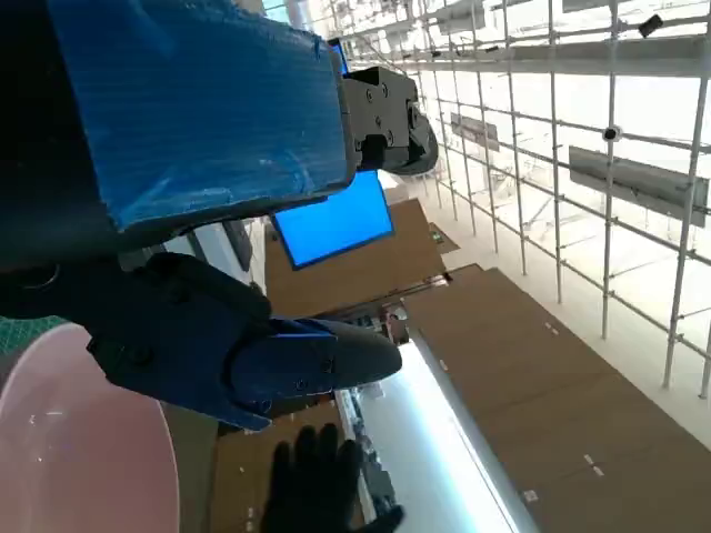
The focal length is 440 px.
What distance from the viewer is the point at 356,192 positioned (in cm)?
128.9

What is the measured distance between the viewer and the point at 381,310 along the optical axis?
3.732m

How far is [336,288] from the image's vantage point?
3781mm

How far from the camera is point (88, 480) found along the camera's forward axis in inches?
14.65

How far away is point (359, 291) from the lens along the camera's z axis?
376.8cm

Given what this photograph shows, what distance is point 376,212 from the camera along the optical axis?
4.369ft

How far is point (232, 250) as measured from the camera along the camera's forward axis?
3.816 feet

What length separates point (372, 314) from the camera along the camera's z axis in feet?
12.208

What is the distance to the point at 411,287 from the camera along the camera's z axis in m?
3.804
